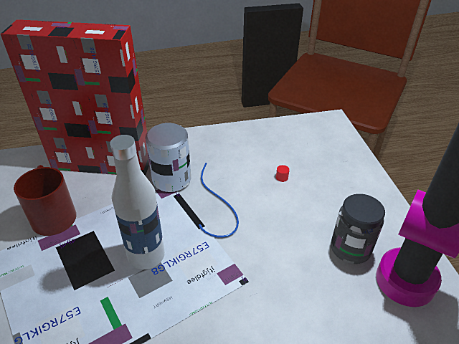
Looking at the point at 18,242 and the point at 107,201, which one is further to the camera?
the point at 107,201

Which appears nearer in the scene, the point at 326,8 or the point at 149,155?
the point at 149,155

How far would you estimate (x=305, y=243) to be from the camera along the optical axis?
0.699 m

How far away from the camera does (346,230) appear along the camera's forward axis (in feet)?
2.054

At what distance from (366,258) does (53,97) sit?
0.575m

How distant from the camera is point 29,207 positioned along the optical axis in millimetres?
659

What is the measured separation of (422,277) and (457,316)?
83mm

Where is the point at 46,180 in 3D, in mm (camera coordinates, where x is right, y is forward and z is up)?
(-312, 717, -14)

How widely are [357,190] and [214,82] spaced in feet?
6.042

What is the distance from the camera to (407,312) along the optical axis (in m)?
0.609

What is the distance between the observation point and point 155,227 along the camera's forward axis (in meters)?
0.612

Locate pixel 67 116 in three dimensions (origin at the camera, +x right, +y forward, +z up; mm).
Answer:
(-281, 732, 97)

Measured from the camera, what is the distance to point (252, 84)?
221.8 centimetres

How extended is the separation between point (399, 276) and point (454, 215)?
152 millimetres

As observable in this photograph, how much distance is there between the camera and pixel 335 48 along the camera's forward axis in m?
2.838

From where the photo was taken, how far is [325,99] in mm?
1541

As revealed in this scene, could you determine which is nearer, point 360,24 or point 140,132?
point 140,132
